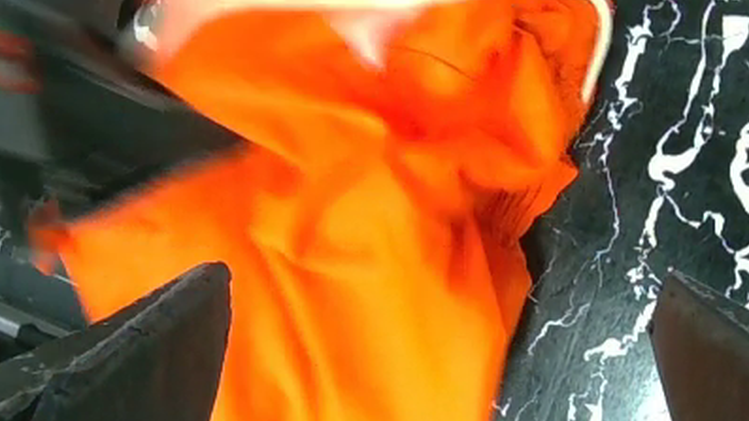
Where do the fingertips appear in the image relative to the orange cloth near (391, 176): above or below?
below
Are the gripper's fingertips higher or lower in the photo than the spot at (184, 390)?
higher
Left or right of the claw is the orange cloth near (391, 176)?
left
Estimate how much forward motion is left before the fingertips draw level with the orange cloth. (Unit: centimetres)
10.3 cm
